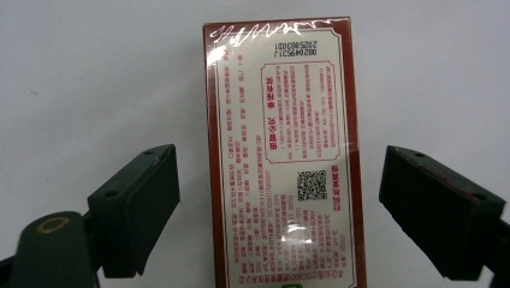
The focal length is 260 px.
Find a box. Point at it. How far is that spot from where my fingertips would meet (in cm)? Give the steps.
Where the fingertips would meet: at (277, 161), depth: about 11.4 cm
Box: at (285, 185), depth: about 10.5 cm
Ahead = object depth - fingertip depth = 10.5 - 11.4 = -0.9 cm
Right of the fingertips: about 0.3 cm
Down from the fingertips: about 0.9 cm
Total distance = sqrt(ahead^2 + right^2 + down^2) = sqrt((-0.9)^2 + 0.3^2 + 0.9^2) = 1.3 cm
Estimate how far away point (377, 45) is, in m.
0.132
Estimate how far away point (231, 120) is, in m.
0.106
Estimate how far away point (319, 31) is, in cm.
10.5
